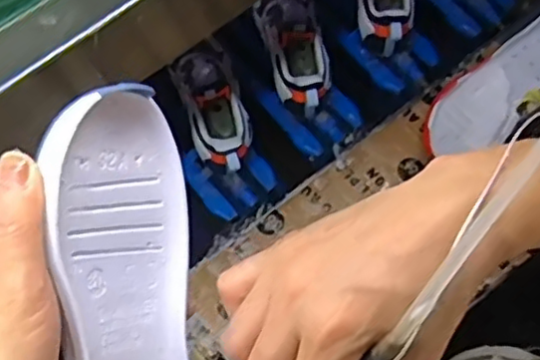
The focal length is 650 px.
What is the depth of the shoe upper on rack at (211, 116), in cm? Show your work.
Endpoints: (194, 48), (235, 172)
Real size ≈ 15.5 cm
Apparent size = √((235 − 194)² + (172 − 48)²) = 131 px
Distance = focal length × real size / apparent size = 650 × 15.5 / 131 = 76.9 cm
